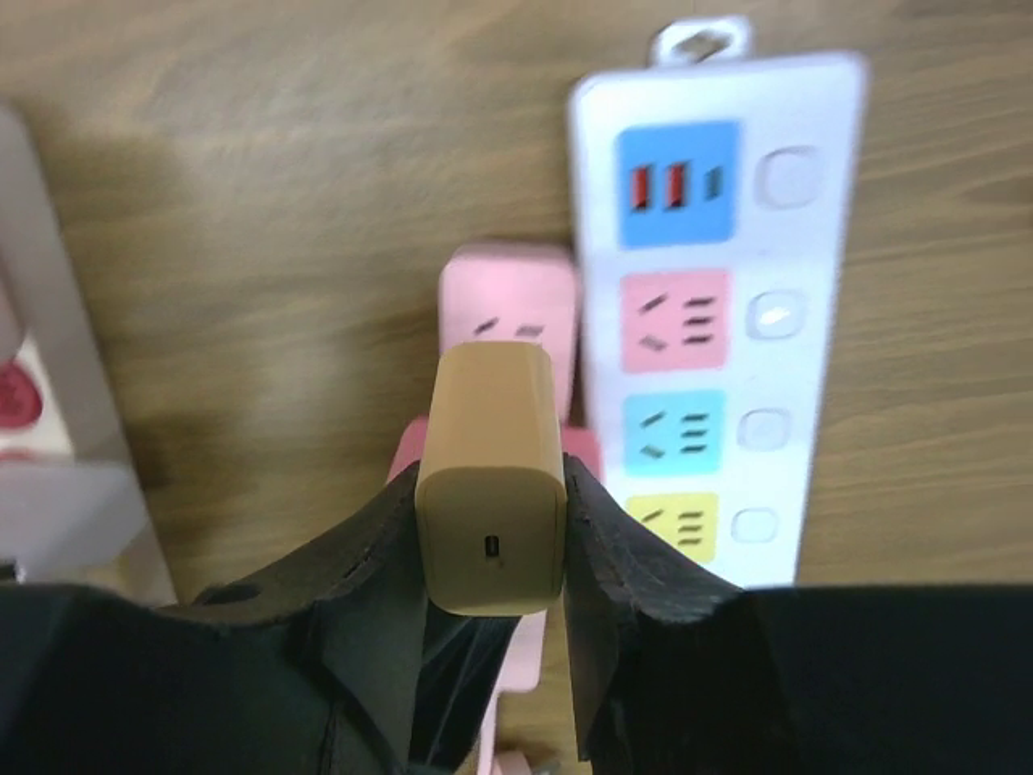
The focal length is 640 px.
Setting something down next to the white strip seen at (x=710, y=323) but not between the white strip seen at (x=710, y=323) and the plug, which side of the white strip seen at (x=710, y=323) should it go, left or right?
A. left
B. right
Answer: B
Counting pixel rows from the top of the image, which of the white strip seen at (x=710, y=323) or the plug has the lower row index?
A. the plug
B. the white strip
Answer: B
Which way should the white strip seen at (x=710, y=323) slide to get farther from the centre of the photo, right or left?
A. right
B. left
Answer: A
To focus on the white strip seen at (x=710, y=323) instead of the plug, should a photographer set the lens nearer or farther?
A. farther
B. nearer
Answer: A
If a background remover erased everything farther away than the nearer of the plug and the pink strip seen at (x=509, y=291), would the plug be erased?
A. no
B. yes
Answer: A
